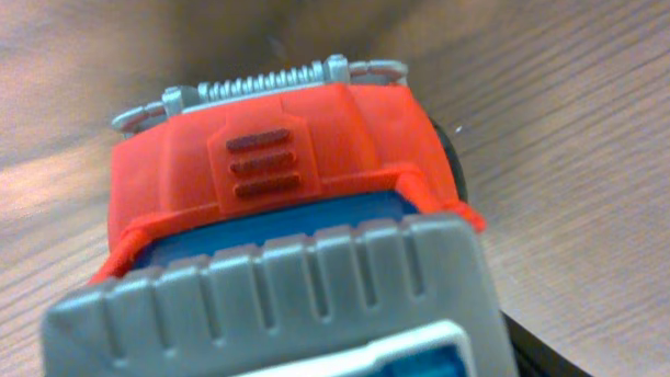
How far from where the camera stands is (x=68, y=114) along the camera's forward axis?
0.350ft

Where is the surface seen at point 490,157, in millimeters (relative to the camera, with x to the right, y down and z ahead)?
(52, -10, 120)

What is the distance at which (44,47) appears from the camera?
4.01 inches

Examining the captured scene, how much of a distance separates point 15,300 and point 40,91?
0.07 meters

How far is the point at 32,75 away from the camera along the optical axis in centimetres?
10.3

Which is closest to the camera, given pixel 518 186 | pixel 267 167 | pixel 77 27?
pixel 267 167

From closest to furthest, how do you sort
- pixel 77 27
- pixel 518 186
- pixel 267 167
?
pixel 267 167 < pixel 77 27 < pixel 518 186

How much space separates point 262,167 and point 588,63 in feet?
0.37

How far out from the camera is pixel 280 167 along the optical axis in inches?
2.76

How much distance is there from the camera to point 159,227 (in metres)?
0.07

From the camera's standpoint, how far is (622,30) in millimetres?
113

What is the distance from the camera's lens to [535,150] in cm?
12.1

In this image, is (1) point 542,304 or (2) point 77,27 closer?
(2) point 77,27

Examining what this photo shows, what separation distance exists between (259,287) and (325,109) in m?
0.04

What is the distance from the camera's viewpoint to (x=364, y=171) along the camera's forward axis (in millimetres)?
72

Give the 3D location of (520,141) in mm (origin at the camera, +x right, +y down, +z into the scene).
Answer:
(62, -16, 120)

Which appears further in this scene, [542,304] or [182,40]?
[542,304]

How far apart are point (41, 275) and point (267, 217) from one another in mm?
102

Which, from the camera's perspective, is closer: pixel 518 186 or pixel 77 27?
pixel 77 27

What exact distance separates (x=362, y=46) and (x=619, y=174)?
100 millimetres

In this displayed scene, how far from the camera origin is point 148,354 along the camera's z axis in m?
0.05

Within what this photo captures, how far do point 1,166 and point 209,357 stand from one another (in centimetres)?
10.9

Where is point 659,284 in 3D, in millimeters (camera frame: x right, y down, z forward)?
(124, 37, 137)
